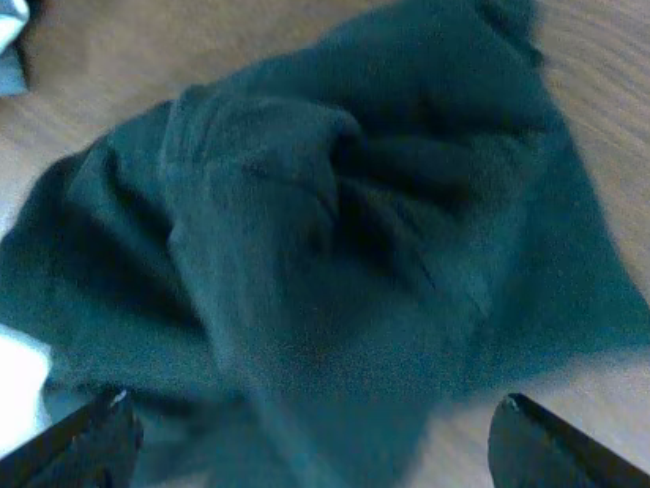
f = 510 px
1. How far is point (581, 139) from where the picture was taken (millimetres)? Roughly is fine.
226 mm.
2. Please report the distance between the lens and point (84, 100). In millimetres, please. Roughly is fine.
309 mm.
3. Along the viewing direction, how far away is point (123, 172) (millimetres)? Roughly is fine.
218 mm.
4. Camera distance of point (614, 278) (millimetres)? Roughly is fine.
205 mm.
